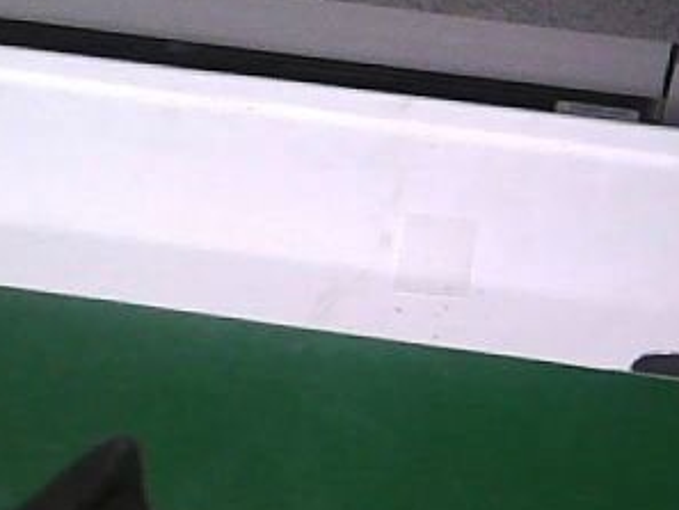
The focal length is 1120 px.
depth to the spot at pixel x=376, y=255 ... 46 centimeters
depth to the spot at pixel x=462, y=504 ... 32 centimeters
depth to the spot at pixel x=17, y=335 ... 36 centimeters
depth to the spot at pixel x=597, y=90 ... 50 centimeters
